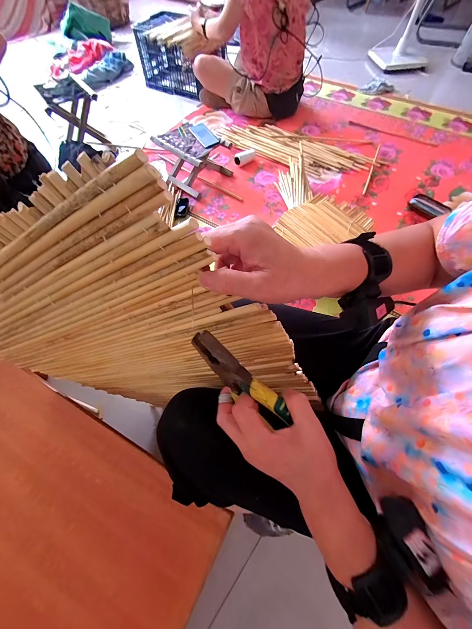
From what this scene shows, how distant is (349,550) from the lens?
8.36 inches

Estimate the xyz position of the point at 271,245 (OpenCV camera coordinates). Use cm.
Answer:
(3.0, -5.9, 20.7)

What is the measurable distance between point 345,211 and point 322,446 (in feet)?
3.015

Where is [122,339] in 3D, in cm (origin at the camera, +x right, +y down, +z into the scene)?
(-15.2, 3.4, 32.6)

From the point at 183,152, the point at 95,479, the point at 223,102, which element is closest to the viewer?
the point at 95,479

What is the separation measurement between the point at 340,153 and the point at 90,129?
1.248 meters

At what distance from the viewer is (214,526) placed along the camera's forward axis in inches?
16.00

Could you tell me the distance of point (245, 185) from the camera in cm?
114.4

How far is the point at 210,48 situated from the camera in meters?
1.264

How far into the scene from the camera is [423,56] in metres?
1.621

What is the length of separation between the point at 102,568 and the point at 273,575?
60.5cm

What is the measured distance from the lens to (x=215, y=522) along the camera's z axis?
0.410m

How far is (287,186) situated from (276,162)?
0.843ft

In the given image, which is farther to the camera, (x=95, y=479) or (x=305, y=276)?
(x=95, y=479)

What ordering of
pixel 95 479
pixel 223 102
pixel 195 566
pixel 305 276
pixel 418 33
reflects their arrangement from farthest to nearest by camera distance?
1. pixel 418 33
2. pixel 223 102
3. pixel 95 479
4. pixel 195 566
5. pixel 305 276

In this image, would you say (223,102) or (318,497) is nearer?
(318,497)

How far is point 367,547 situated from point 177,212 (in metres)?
1.113

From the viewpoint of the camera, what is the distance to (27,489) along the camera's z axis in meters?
0.437

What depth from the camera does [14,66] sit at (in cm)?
166.9

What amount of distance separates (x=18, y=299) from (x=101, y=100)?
1.921 m

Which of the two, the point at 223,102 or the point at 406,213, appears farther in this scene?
the point at 223,102

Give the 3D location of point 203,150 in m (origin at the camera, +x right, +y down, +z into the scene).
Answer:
(-0.137, -0.682, 1.009)

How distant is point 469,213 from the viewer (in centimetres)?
23.5
